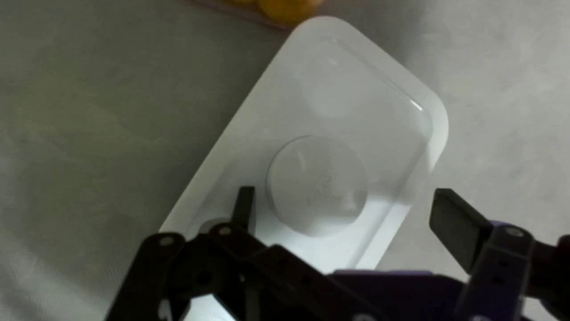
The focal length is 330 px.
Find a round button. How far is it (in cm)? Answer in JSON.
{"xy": [318, 185], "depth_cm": 18.3}
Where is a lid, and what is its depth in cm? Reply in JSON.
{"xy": [356, 93], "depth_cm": 18.6}
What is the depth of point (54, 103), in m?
0.168
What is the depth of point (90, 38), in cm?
17.2
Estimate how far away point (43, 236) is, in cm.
16.7
